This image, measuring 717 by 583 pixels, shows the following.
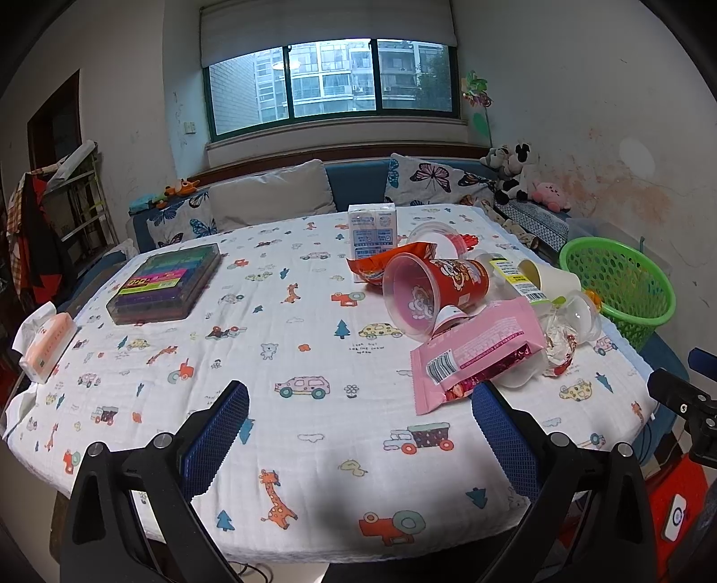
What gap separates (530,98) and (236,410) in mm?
1793

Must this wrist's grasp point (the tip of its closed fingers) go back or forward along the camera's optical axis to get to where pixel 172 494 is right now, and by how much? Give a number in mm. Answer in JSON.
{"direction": "back", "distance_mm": 87}

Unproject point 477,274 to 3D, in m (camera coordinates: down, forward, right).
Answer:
(-0.037, 0.304, 0.142)

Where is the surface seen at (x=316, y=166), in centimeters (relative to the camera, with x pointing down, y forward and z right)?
(-66.3, 119.4, -19.8)

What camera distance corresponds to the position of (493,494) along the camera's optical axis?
0.152 m

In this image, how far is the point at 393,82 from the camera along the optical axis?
5.396ft

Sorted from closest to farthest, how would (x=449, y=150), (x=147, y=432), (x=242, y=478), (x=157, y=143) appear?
(x=242, y=478)
(x=147, y=432)
(x=157, y=143)
(x=449, y=150)

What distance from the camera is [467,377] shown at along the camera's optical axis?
0.208 metres

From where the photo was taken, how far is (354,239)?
1.181 ft

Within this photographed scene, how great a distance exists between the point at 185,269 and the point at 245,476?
14.65 inches

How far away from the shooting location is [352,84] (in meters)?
1.646

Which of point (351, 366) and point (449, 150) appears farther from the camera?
point (449, 150)

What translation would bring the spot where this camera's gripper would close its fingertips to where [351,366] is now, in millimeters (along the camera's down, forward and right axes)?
(27, 144, -6)

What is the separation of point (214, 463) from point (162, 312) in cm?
39.0

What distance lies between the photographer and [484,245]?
482 millimetres

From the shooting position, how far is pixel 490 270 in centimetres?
32.1

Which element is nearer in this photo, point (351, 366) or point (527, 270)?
point (351, 366)

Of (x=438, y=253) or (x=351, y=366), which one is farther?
(x=438, y=253)

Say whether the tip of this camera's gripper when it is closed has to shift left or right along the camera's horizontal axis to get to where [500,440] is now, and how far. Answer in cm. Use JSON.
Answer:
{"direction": "right", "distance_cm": 5.1}

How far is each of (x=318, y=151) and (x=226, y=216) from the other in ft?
2.309

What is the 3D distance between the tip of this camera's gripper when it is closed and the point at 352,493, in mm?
111

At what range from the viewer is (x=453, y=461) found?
0.596 feet

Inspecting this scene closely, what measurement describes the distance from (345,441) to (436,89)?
2.486 meters

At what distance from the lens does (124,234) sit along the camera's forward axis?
1.285 metres

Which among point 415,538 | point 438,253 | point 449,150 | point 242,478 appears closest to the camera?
point 415,538

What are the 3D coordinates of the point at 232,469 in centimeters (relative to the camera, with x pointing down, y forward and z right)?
(13.6, 18.3, -10.4)

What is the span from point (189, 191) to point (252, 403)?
1487mm
